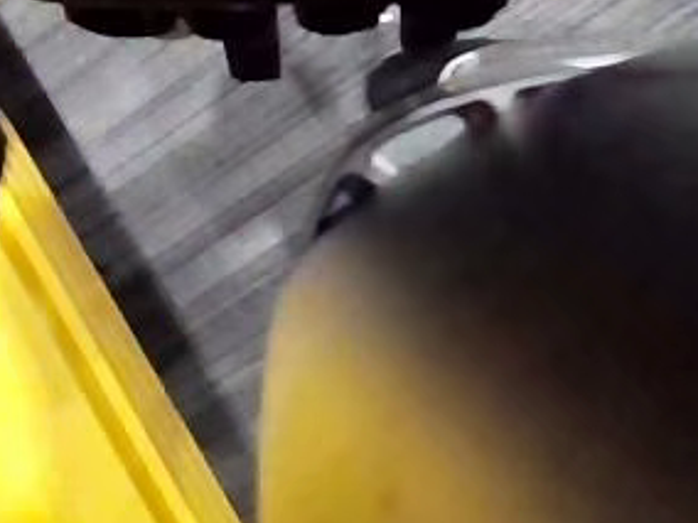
[request] how far between pixel (318,160) and pixel (480,374)
In centimeters, please. Leave out the unit.
[reply] 60.5
[request] Where in the image can you see a grey floor? (Use "none" if it's out of view.)
[reply] (229,182)
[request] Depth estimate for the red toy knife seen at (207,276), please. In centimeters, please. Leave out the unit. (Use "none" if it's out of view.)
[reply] none
